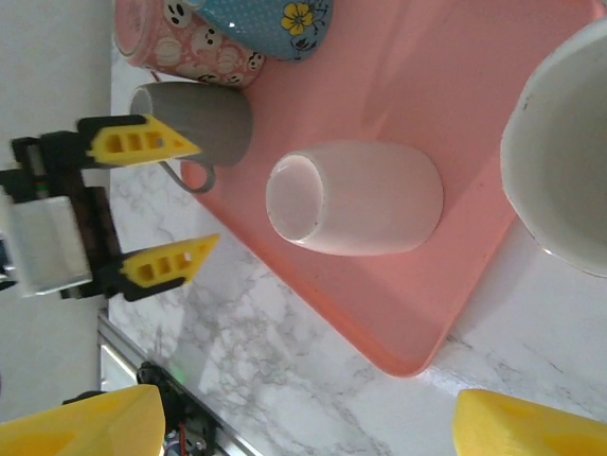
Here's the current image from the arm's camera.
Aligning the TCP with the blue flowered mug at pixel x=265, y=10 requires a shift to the left.
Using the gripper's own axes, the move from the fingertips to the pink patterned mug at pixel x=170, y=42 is 11.7 cm left, 8.2 cm up and 31.2 cm forward.
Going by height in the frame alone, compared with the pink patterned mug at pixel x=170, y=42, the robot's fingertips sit lower.
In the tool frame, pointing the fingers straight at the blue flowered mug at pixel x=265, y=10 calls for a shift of 3.4 cm left and 10.3 cm up.
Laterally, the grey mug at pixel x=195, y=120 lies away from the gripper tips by 10.8 cm left.
